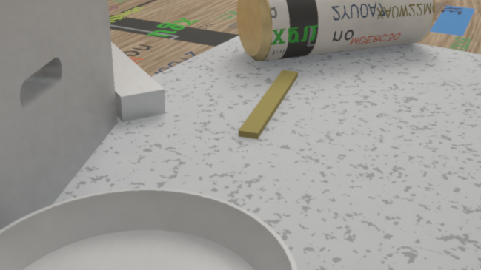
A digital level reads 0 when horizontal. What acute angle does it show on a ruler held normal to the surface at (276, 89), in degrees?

90°

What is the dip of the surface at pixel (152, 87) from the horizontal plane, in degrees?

2°

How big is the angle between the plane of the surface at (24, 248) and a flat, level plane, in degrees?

64°

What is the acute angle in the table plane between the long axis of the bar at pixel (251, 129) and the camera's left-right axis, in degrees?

73°

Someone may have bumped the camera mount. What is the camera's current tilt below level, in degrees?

26°

